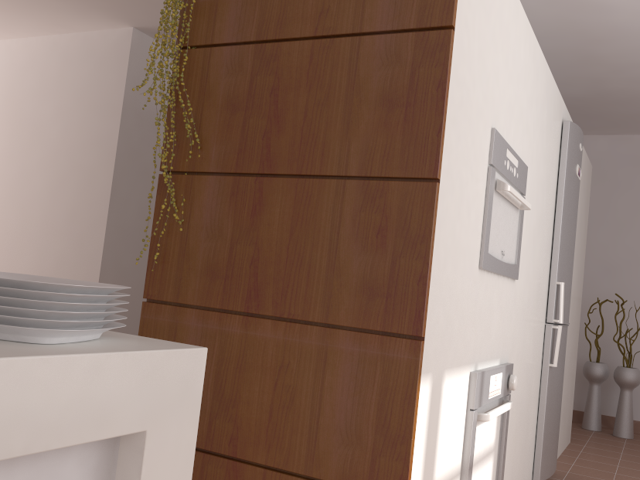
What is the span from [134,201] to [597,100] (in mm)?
3440

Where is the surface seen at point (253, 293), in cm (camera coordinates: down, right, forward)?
(15, -19, 194)

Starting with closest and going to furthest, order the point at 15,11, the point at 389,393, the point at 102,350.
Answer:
the point at 102,350, the point at 389,393, the point at 15,11

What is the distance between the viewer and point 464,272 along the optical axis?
2022 mm

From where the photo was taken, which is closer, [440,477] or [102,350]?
[102,350]

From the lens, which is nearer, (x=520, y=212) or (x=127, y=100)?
(x=520, y=212)

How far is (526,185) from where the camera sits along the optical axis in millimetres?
2810

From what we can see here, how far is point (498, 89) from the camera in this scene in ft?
7.40

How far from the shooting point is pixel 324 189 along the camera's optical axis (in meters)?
1.87

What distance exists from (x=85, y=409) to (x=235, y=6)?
160 cm

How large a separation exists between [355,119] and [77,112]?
3432 millimetres

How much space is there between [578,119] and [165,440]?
5442mm

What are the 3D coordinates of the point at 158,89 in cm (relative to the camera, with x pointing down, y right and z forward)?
(-107, -115, 486)

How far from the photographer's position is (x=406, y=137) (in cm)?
178

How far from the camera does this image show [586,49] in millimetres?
4139

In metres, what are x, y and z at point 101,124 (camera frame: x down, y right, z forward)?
(-0.78, -1.48, 4.62)

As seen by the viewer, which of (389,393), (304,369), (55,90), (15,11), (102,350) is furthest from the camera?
(55,90)

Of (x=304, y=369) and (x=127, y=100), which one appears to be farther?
(x=127, y=100)

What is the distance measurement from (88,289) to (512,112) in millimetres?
1984

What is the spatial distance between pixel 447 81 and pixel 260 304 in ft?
2.58

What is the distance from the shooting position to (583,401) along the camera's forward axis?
5.88 metres

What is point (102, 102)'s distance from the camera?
464cm

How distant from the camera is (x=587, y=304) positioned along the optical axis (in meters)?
5.95
